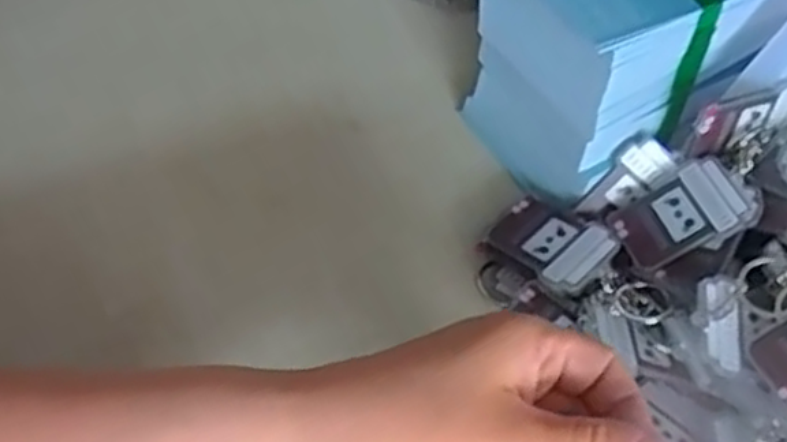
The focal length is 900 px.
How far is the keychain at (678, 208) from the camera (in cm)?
39.9
